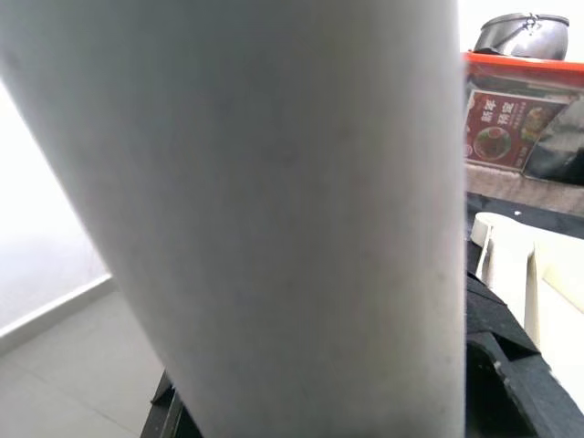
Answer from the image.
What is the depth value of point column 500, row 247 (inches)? Point column 500, row 247 sits about 16.7 in away.
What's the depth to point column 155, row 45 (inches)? The camera is 1.5 in from point column 155, row 45.
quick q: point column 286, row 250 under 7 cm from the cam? yes
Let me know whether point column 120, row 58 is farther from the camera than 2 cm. yes
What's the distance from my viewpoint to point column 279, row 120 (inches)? Roughly 1.5 in from the viewpoint.
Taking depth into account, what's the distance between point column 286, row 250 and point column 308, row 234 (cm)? approx 0.3 cm
